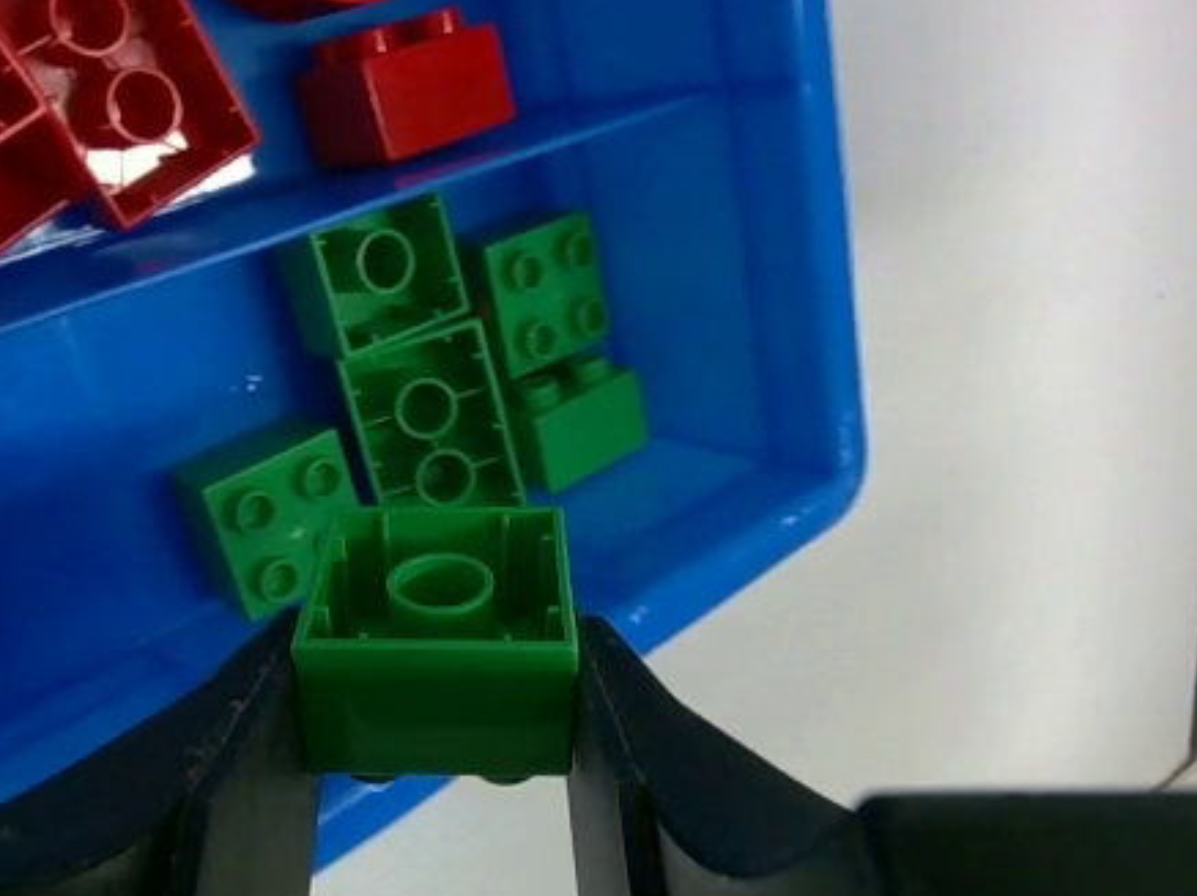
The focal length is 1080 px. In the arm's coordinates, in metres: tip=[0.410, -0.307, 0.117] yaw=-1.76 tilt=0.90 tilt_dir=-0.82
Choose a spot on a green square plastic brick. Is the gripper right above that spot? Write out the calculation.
Green square plastic brick: pixel (436, 645)
Where the gripper would land: (215, 532)
Error right in the picture ≈ -0.016 m (measured parallel to the ground, though from here the point appears right of the landing spot)
Error up in the picture ≈ 0.007 m (measured parallel to the ground, though from here the point appears below the landing spot)
Picture right, in the arm's axes = (cos(yaw), sin(yaw)) = (cos(-1.76), sin(-1.76)) = (-0.188, -0.982)
Picture up, in the arm's axes = (-sin(yaw), cos(yaw)) = (0.982, -0.188)
Move = error right × picture right + error up × picture up = -0.016 × (-0.188, -0.982) + 0.007 × (0.982, -0.188) = (0.010, 0.014) m
New position = tip + move = (0.410, -0.307) + (0.010, 0.014) = (0.420, -0.293) m
Length of the move = √(0.010² + 0.014²) = 0.017 m
Lined up (within 0.02 m)? 0.017 < 0.02, so yes
